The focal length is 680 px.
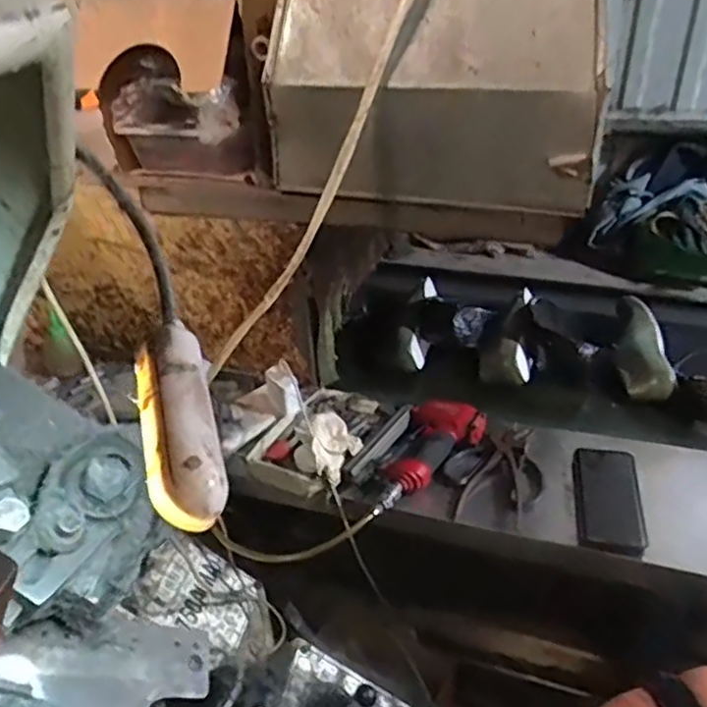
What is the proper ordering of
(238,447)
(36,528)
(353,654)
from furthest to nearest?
(353,654) > (238,447) > (36,528)

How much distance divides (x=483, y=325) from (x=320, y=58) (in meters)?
0.564

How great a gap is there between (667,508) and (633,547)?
74mm

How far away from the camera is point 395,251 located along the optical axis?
1540 mm

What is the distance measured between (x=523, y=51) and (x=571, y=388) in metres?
0.570

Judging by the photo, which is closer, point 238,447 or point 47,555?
point 47,555

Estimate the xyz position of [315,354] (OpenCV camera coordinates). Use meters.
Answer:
(-0.065, 0.003, 1.148)

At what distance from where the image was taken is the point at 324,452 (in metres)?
0.996

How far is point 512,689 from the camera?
1.416 meters

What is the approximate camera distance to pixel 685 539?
863 mm

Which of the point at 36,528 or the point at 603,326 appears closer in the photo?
the point at 36,528

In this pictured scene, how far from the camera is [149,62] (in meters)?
0.971

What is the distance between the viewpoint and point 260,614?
1073 millimetres

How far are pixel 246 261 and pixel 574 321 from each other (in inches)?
23.41

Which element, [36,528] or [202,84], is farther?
[202,84]

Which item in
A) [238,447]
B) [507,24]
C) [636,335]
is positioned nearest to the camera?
[507,24]

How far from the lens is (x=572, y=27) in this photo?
2.631ft

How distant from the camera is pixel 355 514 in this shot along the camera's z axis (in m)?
0.990

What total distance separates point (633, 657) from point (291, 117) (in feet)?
3.906

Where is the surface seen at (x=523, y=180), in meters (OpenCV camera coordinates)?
(0.221, -0.225, 0.889)

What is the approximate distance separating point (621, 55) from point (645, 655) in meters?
1.161

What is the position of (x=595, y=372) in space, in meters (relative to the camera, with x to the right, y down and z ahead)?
(0.407, 0.033, 1.146)

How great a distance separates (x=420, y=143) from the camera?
89.1 centimetres
